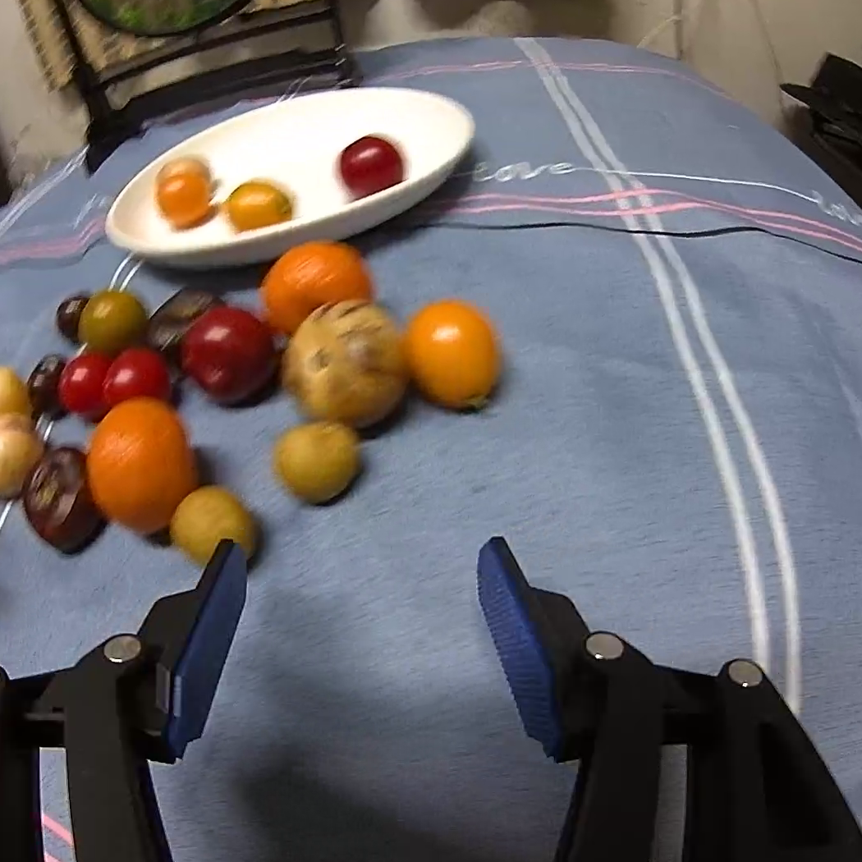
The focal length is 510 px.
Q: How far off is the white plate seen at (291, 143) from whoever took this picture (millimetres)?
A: about 371 millimetres
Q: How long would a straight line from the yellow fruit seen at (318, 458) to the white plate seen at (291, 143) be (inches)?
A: about 12.9 inches
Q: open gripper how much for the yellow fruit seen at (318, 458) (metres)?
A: about 0.028 metres
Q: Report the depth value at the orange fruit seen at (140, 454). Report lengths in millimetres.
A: about 147 millimetres
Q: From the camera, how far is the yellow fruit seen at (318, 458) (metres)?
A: about 0.155 metres
